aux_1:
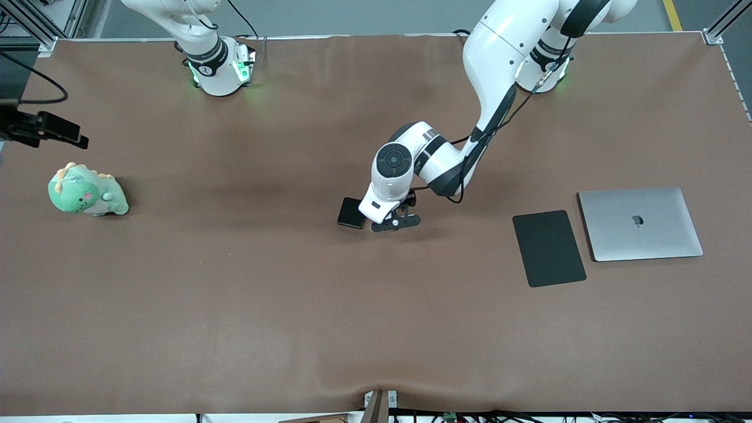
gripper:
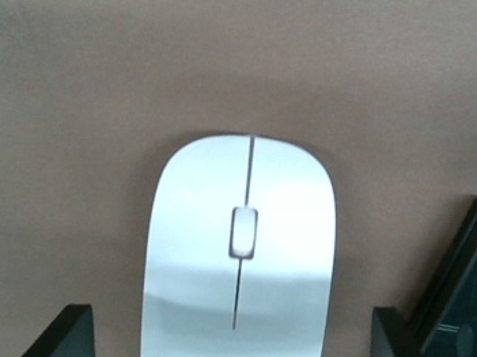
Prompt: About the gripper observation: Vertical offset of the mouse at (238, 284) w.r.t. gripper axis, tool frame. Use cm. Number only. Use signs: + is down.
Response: -2.3

